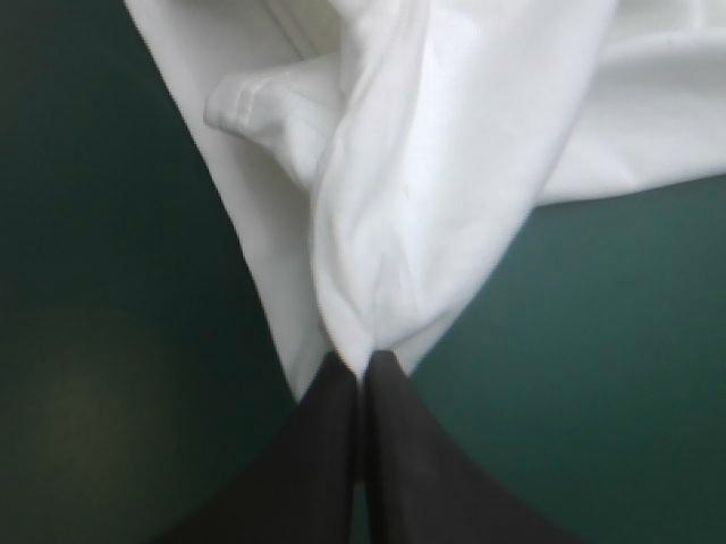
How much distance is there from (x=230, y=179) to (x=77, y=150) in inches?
2.21

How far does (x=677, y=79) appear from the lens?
19.9 cm

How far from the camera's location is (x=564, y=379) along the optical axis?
0.215m

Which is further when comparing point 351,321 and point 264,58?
point 264,58

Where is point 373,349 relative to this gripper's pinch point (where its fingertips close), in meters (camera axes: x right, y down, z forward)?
(0.002, -0.009, 0.002)

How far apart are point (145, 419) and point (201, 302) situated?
0.048 meters

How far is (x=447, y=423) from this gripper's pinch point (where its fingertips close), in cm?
10.4

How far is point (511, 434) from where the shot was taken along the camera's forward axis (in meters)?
0.218

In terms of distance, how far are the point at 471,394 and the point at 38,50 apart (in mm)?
203

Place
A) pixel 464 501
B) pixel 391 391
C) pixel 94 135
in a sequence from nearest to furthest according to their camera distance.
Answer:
pixel 464 501 → pixel 391 391 → pixel 94 135

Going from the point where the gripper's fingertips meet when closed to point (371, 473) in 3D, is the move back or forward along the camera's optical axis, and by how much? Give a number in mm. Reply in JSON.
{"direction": "back", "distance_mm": 25}

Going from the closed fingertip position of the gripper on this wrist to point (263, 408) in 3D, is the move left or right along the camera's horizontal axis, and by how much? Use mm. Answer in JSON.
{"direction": "left", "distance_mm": 37}

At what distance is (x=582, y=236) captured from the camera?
0.703ft

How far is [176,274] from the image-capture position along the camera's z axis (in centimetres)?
20.7

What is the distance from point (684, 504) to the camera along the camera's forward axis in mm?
217

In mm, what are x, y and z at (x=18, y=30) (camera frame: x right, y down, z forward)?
(-122, -77, 203)

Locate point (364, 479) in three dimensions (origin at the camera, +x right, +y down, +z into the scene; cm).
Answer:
(0.1, 4.6, 11.0)

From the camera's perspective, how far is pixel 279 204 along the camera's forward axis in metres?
0.199

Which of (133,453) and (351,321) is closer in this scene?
(351,321)

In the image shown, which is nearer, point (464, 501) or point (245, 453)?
point (464, 501)

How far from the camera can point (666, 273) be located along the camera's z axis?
0.216 meters

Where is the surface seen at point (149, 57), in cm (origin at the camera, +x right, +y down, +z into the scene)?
(-7.6, -6.8, 20.6)

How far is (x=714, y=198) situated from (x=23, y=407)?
268 millimetres

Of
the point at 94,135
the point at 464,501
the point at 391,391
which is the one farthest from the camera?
the point at 94,135

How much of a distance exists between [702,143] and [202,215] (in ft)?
0.607

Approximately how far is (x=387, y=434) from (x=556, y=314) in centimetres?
14.8

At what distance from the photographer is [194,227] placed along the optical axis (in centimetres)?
20.6
